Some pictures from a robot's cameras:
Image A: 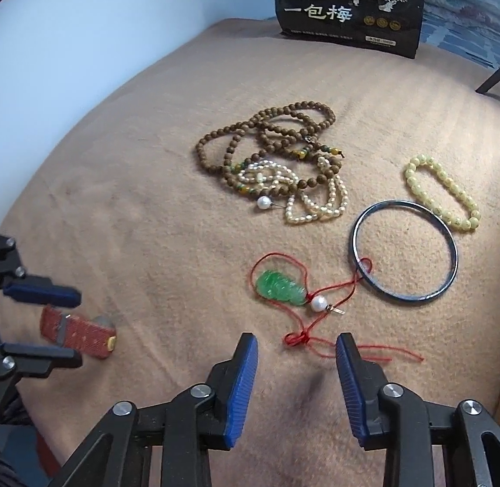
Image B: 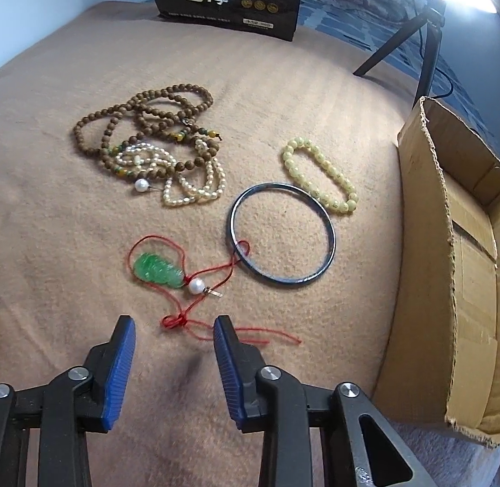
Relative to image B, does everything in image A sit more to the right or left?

Right.

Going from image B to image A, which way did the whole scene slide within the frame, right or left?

Right.

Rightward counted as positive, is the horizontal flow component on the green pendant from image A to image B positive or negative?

Negative.

